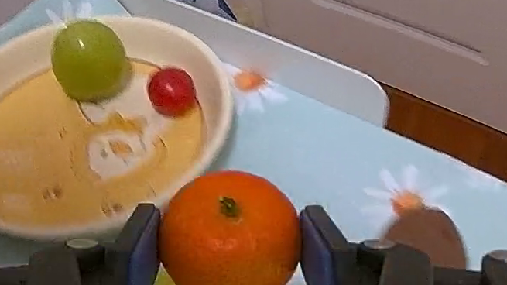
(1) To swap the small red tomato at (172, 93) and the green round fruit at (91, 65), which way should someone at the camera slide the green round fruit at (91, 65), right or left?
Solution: Right
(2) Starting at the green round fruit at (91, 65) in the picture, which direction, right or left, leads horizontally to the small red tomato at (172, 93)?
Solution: Right
